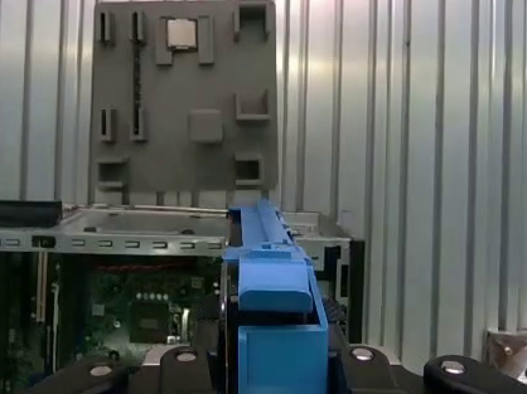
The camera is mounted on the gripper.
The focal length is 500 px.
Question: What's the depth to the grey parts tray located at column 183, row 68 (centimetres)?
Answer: It's 57.0 centimetres away.

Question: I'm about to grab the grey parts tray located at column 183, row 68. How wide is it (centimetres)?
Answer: Looks like 20.7 centimetres.

